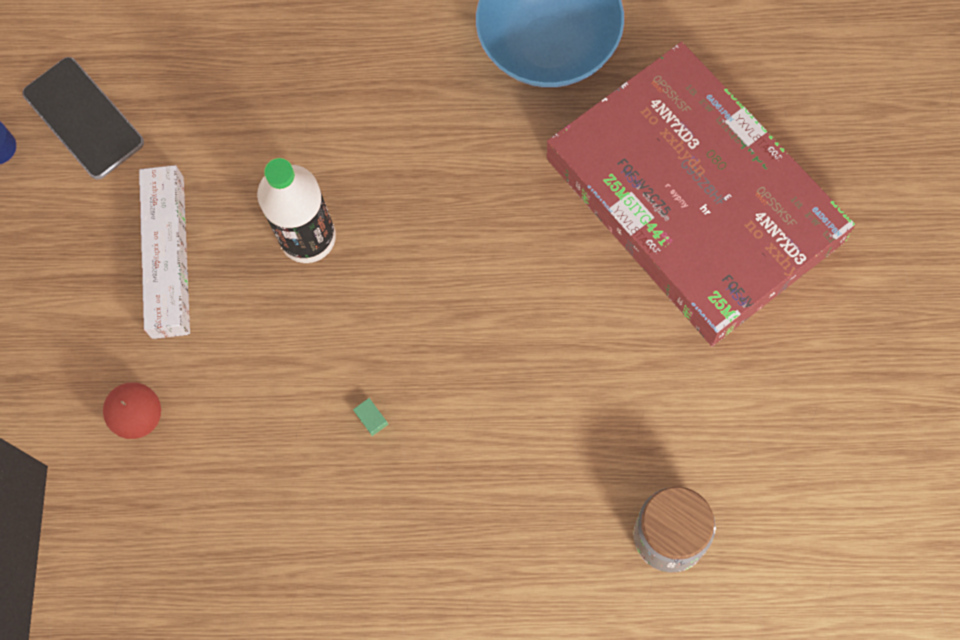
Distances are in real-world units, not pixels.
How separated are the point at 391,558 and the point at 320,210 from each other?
389mm

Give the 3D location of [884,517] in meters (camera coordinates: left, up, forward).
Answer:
(-0.439, -0.214, 1.490)

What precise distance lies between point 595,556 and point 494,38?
24.80 inches

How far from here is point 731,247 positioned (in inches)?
60.39

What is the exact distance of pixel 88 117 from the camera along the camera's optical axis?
1.668 meters

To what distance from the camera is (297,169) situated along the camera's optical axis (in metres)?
1.479

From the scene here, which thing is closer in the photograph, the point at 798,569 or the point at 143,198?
the point at 798,569

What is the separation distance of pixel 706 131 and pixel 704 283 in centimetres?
18.5

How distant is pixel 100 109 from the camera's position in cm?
167.1

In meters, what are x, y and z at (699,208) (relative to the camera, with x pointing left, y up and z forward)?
(-0.248, 0.126, 1.550)

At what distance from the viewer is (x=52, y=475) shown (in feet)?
5.061

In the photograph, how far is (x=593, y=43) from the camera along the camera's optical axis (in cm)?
166.7

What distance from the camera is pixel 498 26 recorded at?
1.669 meters

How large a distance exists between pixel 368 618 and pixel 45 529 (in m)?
0.375

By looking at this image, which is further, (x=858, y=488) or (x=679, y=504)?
(x=858, y=488)

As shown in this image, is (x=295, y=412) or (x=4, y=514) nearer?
(x=4, y=514)

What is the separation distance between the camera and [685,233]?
1541mm

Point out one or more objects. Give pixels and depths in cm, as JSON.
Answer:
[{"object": "phone", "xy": [83, 118], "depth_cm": 166.8}, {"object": "jar", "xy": [674, 529], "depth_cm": 140.0}]
